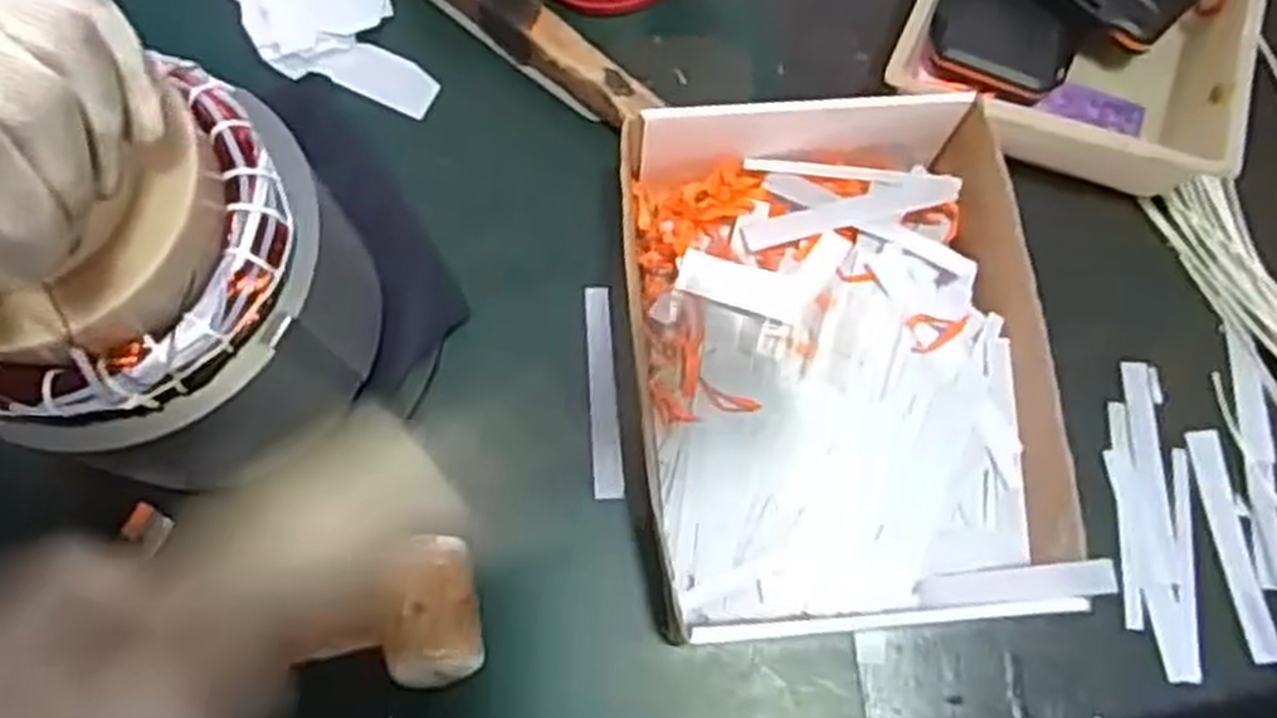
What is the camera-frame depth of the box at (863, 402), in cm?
47.4
